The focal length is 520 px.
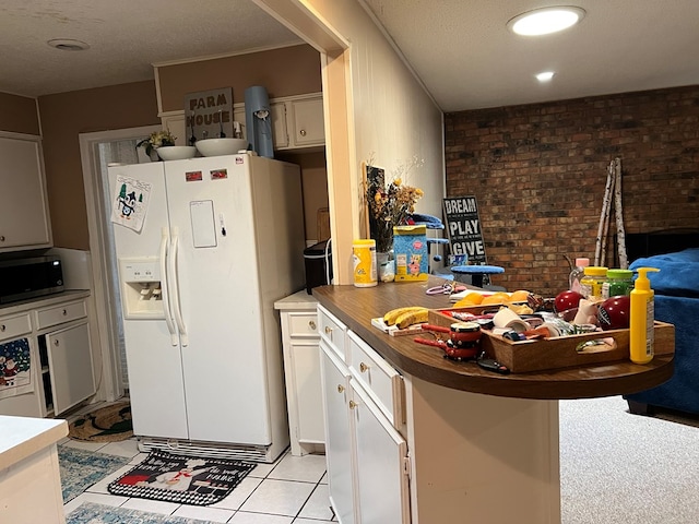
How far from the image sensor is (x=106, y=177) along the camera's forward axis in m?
4.06

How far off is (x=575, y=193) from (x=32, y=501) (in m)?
5.56

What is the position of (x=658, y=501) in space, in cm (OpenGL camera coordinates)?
(131, -102, -220)

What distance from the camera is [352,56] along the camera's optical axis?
2.37 meters

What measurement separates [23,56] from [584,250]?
525cm

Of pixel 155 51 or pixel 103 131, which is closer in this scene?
pixel 155 51

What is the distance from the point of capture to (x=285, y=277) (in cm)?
309

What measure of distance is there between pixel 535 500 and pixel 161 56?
312 cm

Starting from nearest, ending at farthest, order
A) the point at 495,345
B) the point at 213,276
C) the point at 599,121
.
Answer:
the point at 495,345 < the point at 213,276 < the point at 599,121

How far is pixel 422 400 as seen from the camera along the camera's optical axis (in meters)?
1.18

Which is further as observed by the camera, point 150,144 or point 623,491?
point 150,144

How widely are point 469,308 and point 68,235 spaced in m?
3.64

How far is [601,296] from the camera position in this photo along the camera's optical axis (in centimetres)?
121

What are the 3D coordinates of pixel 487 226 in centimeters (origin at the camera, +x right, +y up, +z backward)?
(155, 40, -579)

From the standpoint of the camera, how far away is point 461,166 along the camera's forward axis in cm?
578

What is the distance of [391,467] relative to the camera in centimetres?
132

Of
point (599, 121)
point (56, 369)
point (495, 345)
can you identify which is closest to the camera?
point (495, 345)

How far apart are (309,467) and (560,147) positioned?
437 centimetres

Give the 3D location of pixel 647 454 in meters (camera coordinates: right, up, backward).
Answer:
(1.50, -0.97, -2.60)

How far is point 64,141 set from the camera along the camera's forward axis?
3.91m

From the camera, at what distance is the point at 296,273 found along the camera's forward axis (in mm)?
3246

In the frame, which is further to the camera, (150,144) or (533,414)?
(150,144)

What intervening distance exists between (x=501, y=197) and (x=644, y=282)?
4904 mm
